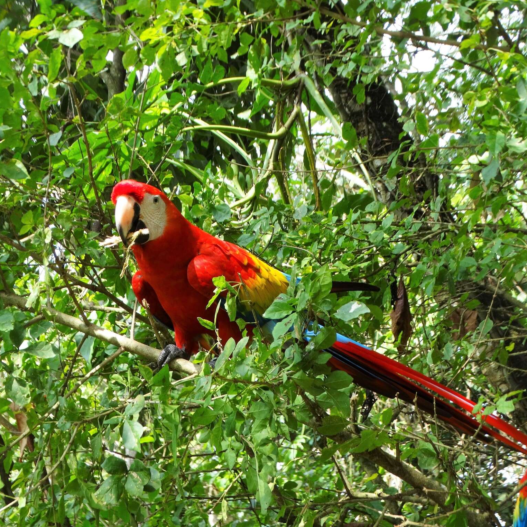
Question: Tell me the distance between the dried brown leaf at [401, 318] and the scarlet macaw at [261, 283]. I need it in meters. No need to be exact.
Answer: 0.2 m.

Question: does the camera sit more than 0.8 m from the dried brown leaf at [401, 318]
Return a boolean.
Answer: True

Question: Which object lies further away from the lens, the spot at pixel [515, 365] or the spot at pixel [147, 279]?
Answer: The spot at pixel [515, 365].

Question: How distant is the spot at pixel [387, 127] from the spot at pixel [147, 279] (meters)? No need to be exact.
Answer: 0.6 m.

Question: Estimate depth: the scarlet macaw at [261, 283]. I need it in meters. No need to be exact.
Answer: 1.3 m.

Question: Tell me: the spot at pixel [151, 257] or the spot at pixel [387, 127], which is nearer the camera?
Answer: The spot at pixel [151, 257].

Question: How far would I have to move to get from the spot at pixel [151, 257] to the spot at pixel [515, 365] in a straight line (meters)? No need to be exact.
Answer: 0.8 m.

